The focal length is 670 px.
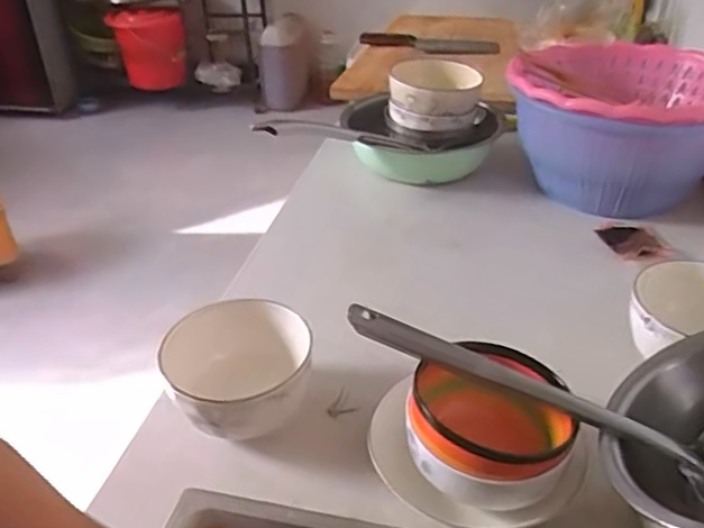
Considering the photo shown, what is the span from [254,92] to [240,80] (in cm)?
9.4

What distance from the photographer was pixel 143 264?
7.724 feet

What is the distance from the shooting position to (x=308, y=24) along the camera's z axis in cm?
277.9

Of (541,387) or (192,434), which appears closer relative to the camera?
(541,387)

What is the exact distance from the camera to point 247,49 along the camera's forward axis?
282.6 cm

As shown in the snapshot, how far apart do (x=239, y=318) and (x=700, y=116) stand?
0.562 meters

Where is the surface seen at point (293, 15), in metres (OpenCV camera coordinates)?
(-0.242, -1.032, 2.788)

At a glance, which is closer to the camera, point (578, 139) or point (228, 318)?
point (228, 318)

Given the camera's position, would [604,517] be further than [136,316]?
No

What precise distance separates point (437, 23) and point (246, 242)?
1.057m

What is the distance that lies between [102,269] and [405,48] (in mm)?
1459

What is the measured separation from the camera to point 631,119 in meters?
0.753

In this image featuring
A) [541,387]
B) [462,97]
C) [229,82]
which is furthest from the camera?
[229,82]

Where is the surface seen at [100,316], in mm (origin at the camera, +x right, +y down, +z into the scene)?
(-790, 164, 2119)

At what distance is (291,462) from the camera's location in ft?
1.844

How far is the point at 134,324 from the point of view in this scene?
82.77 inches

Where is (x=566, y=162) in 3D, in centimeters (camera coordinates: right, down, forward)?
(27.2, -12.9, 84.7)

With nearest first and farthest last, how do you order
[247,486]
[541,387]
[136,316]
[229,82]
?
[541,387]
[247,486]
[136,316]
[229,82]

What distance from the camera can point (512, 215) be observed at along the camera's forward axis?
0.906 metres

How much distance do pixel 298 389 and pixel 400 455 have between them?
11.4 cm

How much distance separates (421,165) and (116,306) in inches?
60.70

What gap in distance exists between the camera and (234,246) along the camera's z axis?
231.4cm

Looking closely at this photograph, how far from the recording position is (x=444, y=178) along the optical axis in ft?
3.070
